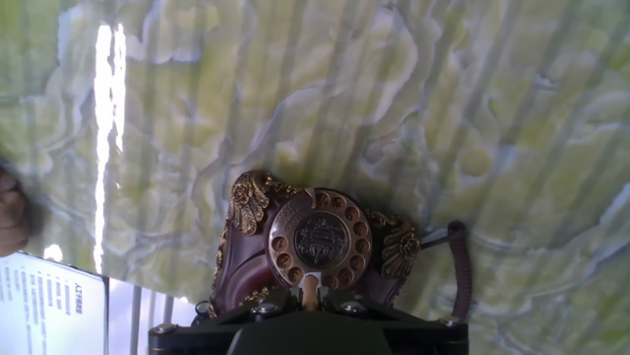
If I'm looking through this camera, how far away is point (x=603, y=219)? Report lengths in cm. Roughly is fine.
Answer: 40 cm
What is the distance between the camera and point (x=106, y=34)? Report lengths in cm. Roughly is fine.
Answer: 39 cm
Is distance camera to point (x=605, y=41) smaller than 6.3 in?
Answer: no
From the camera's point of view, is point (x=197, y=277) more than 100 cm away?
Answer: no
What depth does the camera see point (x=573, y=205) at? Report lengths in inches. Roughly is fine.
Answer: 16 in
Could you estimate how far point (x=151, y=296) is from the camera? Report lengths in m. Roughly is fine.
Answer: 0.53 m
